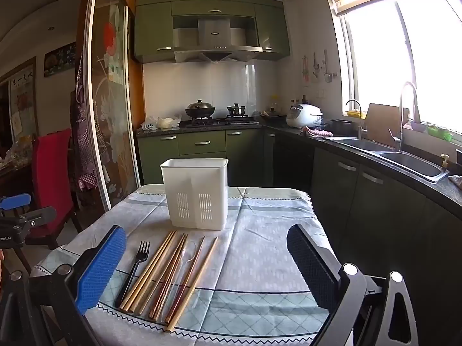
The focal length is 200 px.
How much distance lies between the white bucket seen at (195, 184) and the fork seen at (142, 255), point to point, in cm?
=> Close to 19.1 centimetres.
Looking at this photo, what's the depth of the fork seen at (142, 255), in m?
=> 0.375 metres or so.
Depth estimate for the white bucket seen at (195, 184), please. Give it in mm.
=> Estimated at 419 millimetres.
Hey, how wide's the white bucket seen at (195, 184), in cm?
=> That'd be about 13.9 centimetres.
